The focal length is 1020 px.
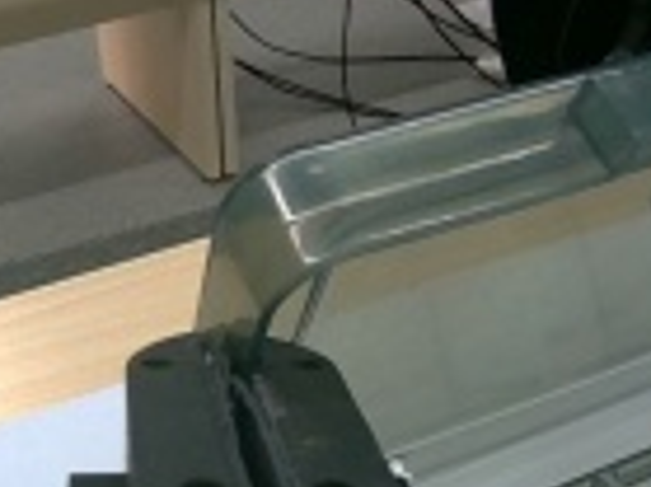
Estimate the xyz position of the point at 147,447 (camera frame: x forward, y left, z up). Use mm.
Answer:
(86, 15, -18)

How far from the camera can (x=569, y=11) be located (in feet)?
5.023

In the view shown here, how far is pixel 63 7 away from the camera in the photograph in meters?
1.572

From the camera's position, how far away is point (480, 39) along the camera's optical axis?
2.253 meters

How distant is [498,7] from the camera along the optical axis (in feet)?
5.111

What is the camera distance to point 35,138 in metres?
2.029

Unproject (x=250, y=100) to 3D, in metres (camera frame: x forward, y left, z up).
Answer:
(2.073, 0.157, 0.283)

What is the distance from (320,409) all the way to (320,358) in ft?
0.046

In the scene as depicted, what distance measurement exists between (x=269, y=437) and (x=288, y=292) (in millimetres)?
19

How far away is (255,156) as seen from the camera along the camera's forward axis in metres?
1.886

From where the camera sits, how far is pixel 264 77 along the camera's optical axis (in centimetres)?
216.1

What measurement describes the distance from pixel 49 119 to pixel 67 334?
182.1cm

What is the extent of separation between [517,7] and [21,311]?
1.278 meters

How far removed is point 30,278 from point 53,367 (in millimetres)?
1286

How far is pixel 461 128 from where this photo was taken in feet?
0.367

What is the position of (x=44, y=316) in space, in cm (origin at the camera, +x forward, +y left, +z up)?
(38.0, 10.8, -2.8)

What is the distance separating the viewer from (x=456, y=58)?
2225mm
